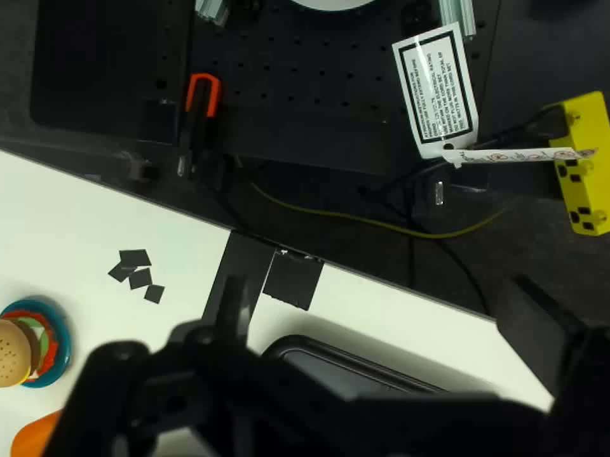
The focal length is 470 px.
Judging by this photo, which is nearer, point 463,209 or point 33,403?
point 33,403

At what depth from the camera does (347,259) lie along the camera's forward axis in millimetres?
1269

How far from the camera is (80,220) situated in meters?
0.492

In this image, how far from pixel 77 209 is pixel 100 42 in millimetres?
175

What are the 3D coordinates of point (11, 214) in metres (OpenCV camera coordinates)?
(-0.326, -0.016, 0.503)

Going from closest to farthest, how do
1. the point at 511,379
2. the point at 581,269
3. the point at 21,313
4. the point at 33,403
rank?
the point at 511,379 → the point at 21,313 → the point at 33,403 → the point at 581,269

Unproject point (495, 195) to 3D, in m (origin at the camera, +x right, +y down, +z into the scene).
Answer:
(0.475, -0.082, 1.191)

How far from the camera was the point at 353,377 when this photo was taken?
0.440m

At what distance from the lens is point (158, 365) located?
110 mm

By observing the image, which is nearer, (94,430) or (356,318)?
(94,430)

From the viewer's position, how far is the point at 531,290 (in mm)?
141

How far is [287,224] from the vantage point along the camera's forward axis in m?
1.284

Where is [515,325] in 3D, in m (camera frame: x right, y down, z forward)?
(0.065, 0.030, 0.148)

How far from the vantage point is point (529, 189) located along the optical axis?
1.380 feet

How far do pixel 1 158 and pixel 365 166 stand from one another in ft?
1.303

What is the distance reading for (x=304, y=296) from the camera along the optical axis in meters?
0.464

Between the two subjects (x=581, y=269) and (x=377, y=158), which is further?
(x=581, y=269)

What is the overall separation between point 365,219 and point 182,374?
1154mm

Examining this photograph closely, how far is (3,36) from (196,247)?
1.288 metres

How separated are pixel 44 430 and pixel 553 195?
0.504 metres

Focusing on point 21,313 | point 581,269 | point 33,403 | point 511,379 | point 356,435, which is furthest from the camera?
point 581,269

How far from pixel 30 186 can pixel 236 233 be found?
0.239 m

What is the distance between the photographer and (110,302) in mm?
493
